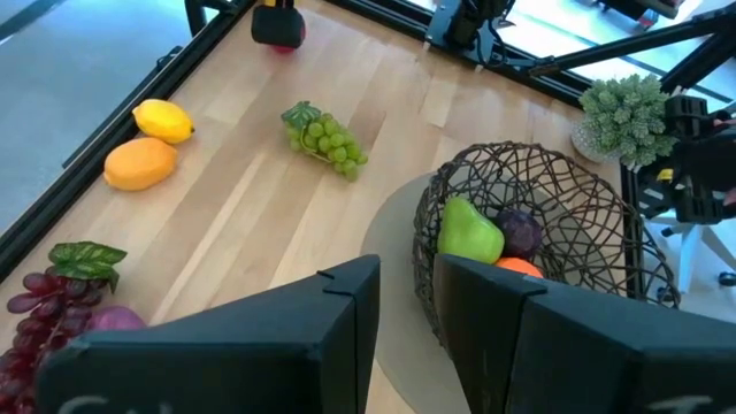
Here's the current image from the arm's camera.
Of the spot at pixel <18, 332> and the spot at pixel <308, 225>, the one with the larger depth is the spot at pixel <308, 225>.
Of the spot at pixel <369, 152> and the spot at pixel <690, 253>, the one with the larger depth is the spot at pixel <690, 253>.
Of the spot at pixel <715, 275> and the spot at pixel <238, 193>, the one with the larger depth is the spot at pixel <715, 275>.
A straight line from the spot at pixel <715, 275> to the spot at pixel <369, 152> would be 203.2cm long.
